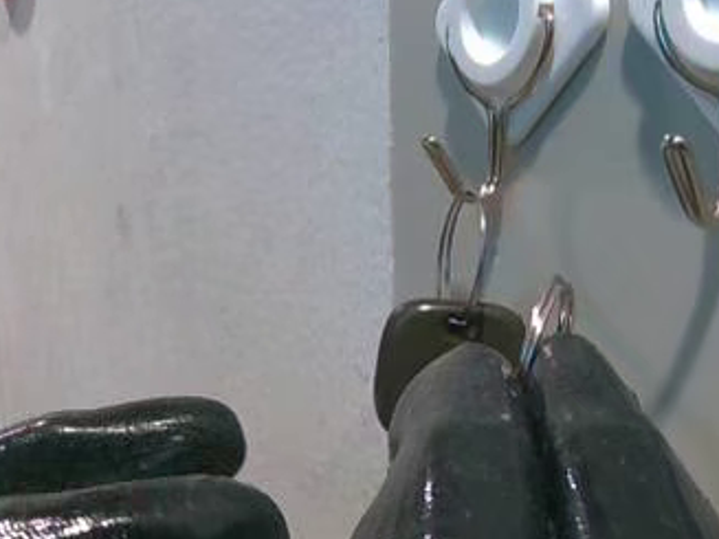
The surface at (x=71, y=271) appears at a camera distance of 52.5 centimeters.
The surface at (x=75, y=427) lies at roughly 16.7 centimeters from the camera.
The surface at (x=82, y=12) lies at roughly 47.1 centimeters from the camera.
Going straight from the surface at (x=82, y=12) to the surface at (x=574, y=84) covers 36.6 centimeters.
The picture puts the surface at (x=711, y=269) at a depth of 14.0 centimeters.
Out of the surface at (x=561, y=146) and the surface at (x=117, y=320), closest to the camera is the surface at (x=561, y=146).
